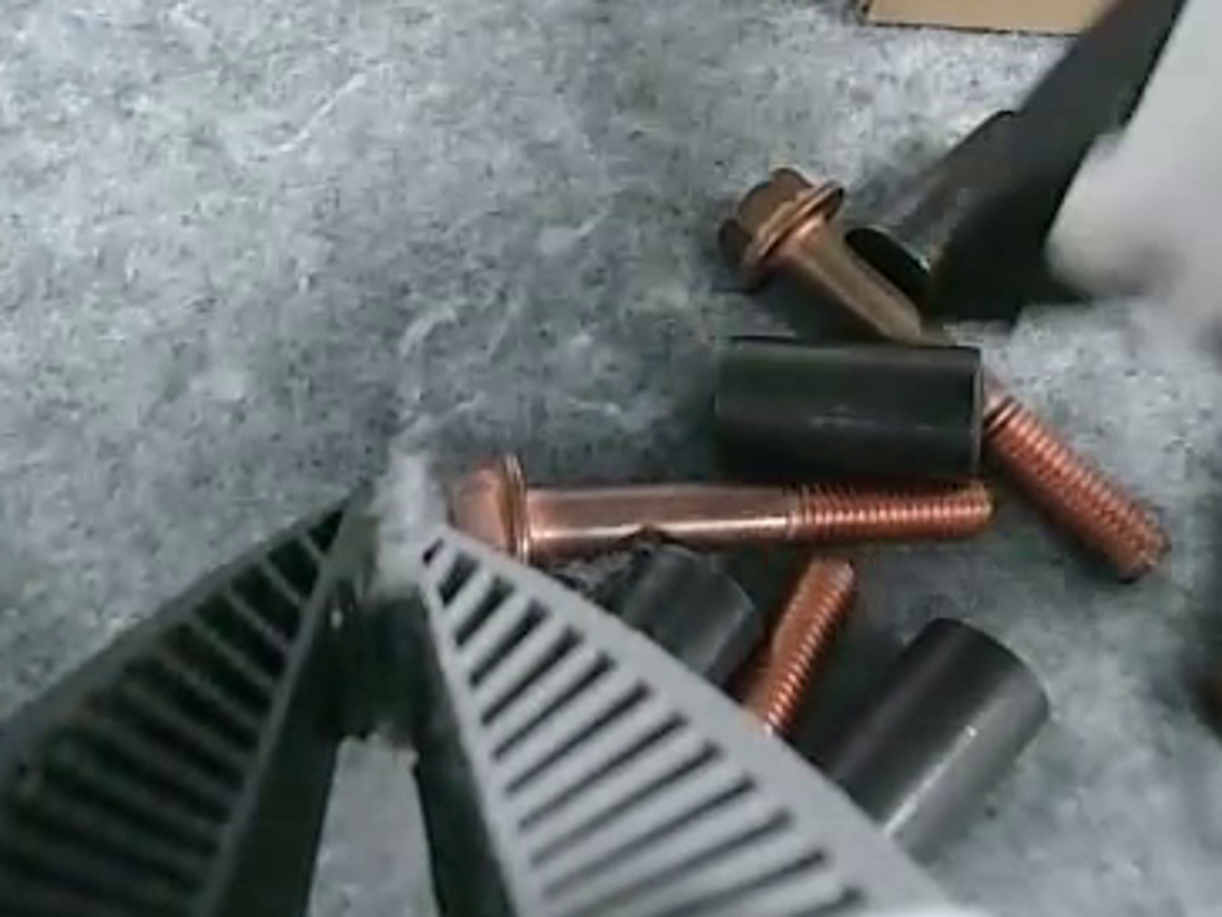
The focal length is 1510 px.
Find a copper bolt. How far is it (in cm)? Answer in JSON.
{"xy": [528, 522], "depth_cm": 19.5}
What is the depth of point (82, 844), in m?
0.09
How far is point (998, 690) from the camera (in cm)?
18.2
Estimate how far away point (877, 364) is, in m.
0.20
